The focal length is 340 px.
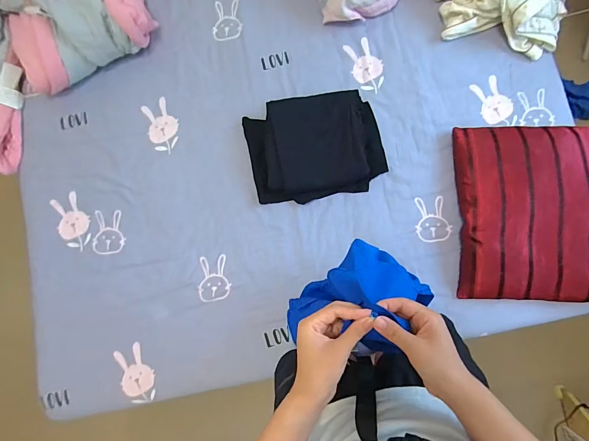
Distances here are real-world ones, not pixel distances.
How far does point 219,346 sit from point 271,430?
1.858 feet

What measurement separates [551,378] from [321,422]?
1.448 meters

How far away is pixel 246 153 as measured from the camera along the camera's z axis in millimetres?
935

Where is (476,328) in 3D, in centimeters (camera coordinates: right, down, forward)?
(44.7, 26.5, 78.9)

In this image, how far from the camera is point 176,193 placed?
38.14 inches

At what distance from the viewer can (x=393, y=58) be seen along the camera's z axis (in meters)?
0.908

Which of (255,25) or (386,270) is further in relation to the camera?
(255,25)

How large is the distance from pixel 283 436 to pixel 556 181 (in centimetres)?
80.5

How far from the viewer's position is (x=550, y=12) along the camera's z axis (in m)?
0.790

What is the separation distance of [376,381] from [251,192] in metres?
0.597

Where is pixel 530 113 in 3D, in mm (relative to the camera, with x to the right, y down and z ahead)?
(617, -281, 829)

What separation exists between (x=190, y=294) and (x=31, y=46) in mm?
769

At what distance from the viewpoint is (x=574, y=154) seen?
0.742 metres

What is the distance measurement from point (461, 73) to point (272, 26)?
0.544 metres

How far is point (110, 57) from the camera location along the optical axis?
100.3cm

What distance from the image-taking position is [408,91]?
88.9cm

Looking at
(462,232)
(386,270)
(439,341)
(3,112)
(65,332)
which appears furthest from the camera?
(3,112)

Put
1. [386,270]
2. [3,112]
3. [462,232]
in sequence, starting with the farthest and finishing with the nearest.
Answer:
[3,112], [462,232], [386,270]

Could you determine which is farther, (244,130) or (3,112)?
(3,112)

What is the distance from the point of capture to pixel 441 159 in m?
0.860

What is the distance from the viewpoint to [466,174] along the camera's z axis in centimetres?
79.9

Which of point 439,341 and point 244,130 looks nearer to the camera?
point 439,341

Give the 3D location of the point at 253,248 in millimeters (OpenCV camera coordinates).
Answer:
(-106, 73, 905)
